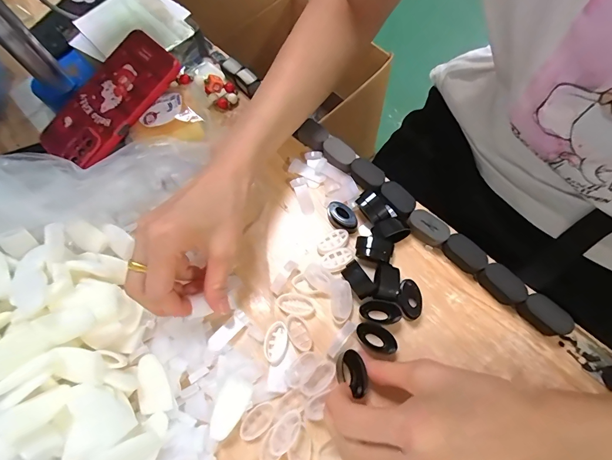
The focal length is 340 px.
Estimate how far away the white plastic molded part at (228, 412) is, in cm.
26.7
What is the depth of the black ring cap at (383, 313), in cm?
29.5
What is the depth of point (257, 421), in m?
0.269
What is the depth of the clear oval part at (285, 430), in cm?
26.2
